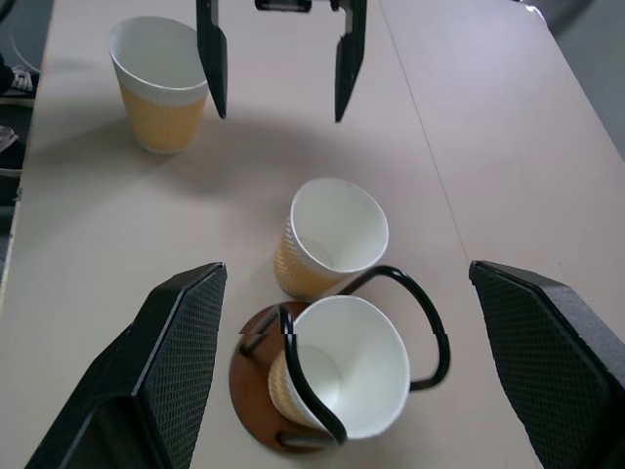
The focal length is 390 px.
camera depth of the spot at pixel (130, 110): 29.3 centimetres
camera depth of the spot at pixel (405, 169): 43.3 centimetres
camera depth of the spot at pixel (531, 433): 7.6 centimetres
